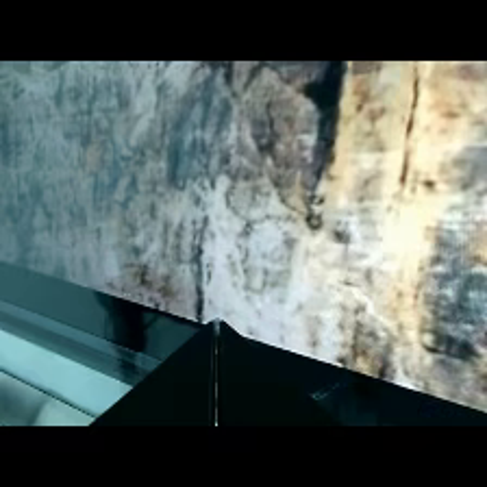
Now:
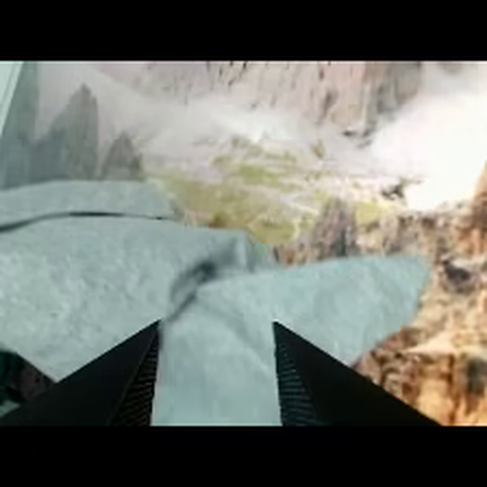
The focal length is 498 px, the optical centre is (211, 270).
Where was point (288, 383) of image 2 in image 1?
on the gripper
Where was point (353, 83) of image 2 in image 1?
out of view
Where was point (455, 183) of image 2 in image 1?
out of view
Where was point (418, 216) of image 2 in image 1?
out of view
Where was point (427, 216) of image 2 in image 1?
out of view
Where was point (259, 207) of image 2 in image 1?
out of view
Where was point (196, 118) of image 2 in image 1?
out of view
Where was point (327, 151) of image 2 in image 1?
out of view
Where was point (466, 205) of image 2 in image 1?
out of view
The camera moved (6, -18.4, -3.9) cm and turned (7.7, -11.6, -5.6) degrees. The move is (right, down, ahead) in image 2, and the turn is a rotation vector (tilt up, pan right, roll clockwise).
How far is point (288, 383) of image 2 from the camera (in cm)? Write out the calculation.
In image 1: it moves with the camera, so can't triangulate
Depth by eye: about 17.3 cm
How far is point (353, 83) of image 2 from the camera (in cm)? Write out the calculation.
In image 1: out of view, so can't triangulate
Depth by eye: about 46.9 cm
